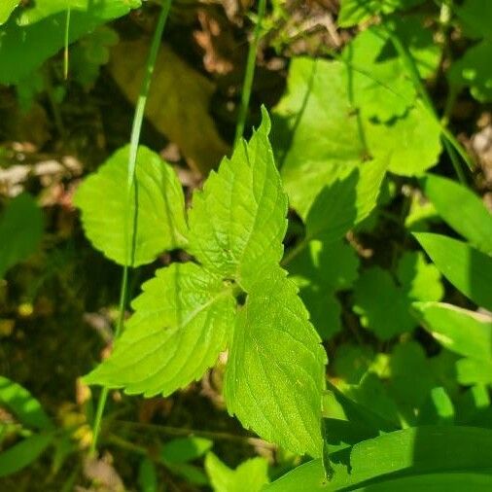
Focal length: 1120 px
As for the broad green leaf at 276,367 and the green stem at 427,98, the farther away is the green stem.
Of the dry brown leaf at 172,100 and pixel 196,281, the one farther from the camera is the dry brown leaf at 172,100.
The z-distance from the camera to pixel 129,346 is 15.2in.
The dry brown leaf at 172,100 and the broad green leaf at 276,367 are 6.7in apart.
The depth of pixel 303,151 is 18.1in.
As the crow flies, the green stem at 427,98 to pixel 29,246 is 7.0in.
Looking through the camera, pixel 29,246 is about 18.7in away.
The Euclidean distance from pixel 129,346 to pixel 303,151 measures 4.8in.
